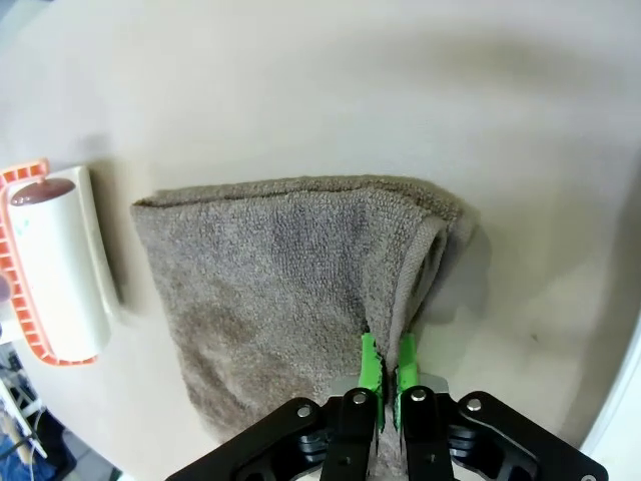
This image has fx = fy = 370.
Judging by eye, the cloth at (280, 270) is fifteen centimetres from the camera.
The 3D distance between the cloth at (280, 270) and pixel (230, 35) comes to ten centimetres.
Along the camera's viewing axis, pixel (614, 104) is nine centimetres out.
